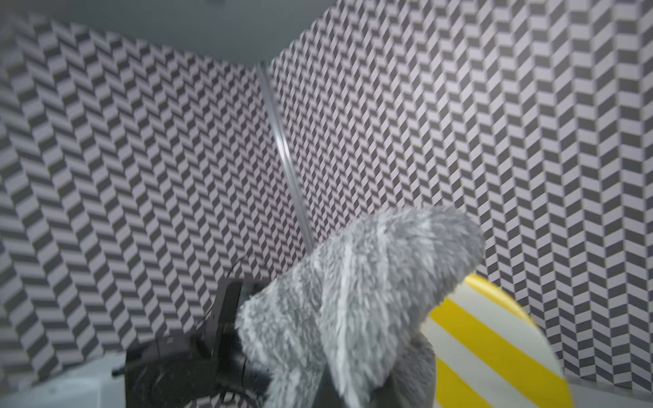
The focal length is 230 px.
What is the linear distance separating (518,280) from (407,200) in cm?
28.4

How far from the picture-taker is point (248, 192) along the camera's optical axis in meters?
0.70

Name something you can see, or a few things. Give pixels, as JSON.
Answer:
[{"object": "plate", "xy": [494, 353]}]

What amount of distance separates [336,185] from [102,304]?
1.930 feet

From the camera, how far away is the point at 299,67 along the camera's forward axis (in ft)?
2.22

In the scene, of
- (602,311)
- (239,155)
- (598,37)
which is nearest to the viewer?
(598,37)

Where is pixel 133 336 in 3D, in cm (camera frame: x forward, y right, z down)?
(48.4, -43.1, 25.0)

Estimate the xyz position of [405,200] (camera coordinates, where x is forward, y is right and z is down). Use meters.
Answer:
(0.593, 0.181, -0.024)

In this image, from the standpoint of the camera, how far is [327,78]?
0.63 meters

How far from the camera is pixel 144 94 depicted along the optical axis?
531 mm

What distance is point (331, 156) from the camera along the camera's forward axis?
69.2 centimetres

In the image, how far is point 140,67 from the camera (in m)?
0.53

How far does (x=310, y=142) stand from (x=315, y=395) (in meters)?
0.71

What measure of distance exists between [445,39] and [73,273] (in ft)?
2.73

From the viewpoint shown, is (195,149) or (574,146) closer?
(574,146)

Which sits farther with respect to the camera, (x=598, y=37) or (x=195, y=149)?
(x=195, y=149)

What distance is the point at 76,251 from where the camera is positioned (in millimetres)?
432

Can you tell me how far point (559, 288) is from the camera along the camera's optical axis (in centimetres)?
45.6
